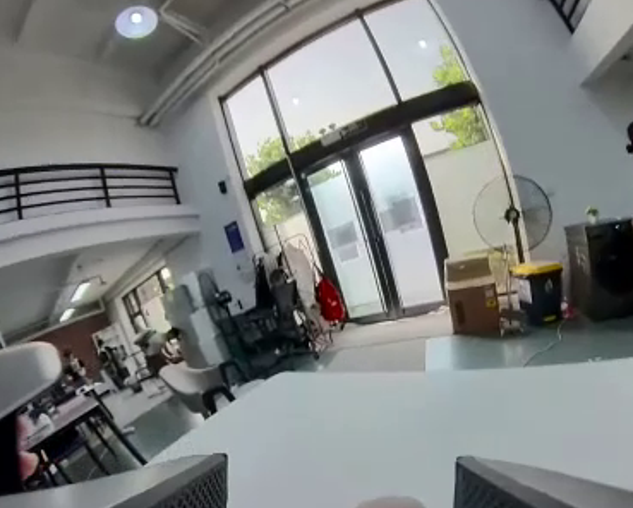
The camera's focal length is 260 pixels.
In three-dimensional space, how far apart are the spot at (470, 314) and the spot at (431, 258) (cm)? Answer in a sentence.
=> The straight-line distance between the spot at (470, 314) and the spot at (431, 258) is 103.3 centimetres.
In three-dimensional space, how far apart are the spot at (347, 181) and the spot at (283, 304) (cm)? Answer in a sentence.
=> The straight-line distance between the spot at (347, 181) and the spot at (283, 304) is 184.1 centimetres.
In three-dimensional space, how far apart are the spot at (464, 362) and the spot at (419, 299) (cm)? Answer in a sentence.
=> The straight-line distance between the spot at (464, 362) and the spot at (419, 299) is 146.7 centimetres.
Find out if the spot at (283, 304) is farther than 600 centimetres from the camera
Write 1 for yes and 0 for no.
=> 0
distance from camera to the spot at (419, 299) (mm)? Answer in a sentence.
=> In camera coordinates, the spot at (419, 299) has a depth of 3153 millimetres.
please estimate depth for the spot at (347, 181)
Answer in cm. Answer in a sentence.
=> The spot at (347, 181) lies at roughly 347.2 centimetres from the camera.
